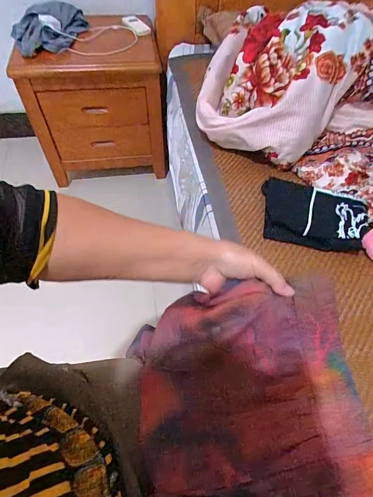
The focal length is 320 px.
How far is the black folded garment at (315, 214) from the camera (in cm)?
67.9
